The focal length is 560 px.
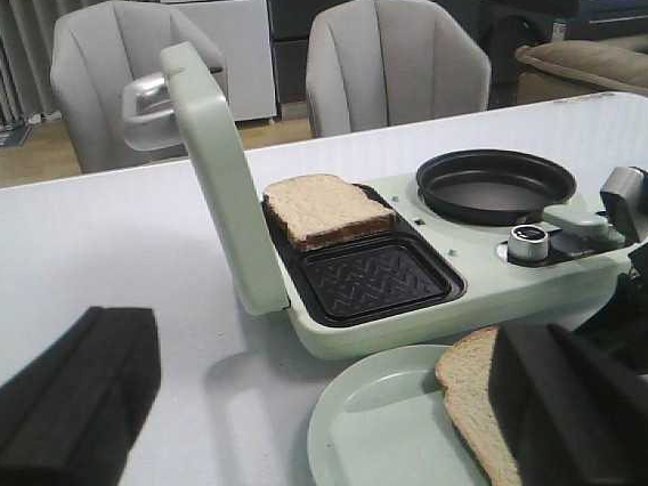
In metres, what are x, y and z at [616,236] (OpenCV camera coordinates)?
(0.262, -0.006, 0.504)

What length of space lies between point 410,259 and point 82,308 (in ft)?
1.083

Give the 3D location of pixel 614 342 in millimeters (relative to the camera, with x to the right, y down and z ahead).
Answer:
(189, 65, 368)

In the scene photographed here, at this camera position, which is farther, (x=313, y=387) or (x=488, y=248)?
(x=488, y=248)

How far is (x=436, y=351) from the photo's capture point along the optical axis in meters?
0.449

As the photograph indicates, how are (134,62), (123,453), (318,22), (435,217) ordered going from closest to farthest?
(123,453) < (435,217) < (318,22) < (134,62)

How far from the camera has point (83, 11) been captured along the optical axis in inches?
60.71

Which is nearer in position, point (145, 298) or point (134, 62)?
point (145, 298)

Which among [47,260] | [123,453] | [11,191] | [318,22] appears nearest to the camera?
[123,453]

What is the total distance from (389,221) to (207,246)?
233mm

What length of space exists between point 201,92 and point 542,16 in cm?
200.1

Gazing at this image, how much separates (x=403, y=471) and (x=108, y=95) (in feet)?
4.860

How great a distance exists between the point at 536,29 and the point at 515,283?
1.871m

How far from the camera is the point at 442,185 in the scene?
64.1 centimetres

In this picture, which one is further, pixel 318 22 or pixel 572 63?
pixel 572 63

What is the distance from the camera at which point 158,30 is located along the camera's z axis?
1.602m

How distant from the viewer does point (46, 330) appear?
0.543 metres

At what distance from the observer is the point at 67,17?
151.7 cm

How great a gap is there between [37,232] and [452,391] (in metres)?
0.564

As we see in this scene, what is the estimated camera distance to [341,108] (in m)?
1.377

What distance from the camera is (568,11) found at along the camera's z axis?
1.895 metres

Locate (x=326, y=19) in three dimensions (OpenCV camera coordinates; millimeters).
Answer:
(7, -549, 1365)

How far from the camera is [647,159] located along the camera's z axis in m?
0.821
